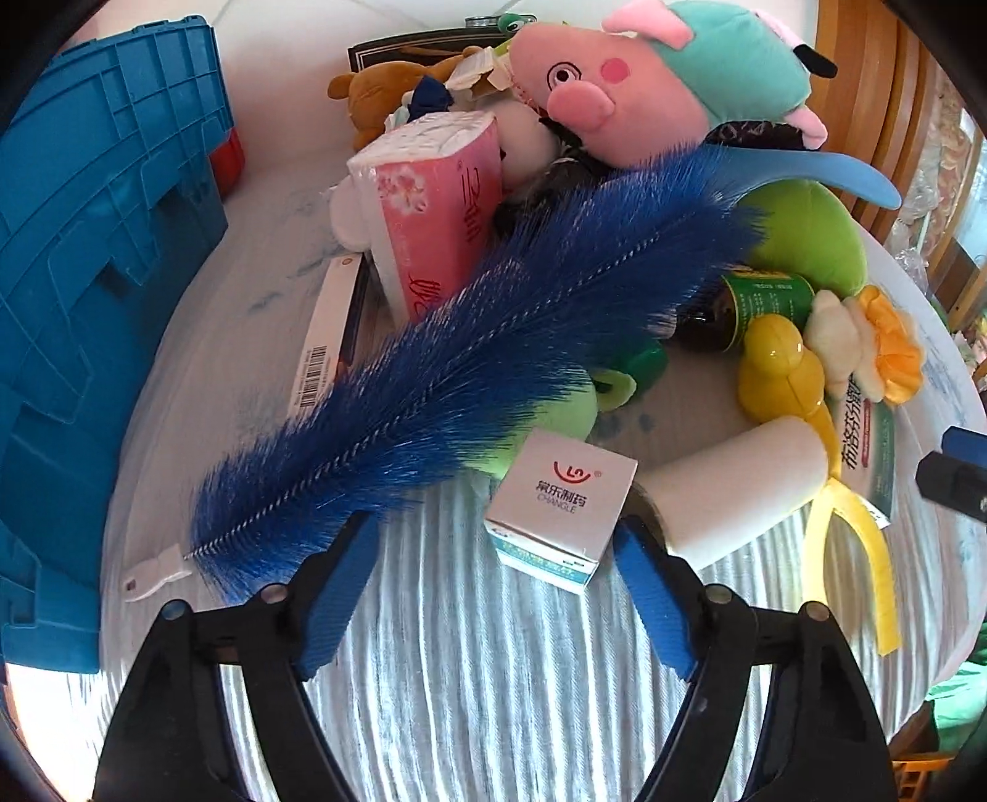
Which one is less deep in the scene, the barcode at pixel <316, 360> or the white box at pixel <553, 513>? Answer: The white box is nearer.
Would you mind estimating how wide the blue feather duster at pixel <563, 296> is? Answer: Somewhere near 5 centimeters.
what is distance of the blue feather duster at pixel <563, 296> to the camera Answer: Approximately 12 centimeters.
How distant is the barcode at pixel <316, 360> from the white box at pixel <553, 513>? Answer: The distance is about 13 centimeters.
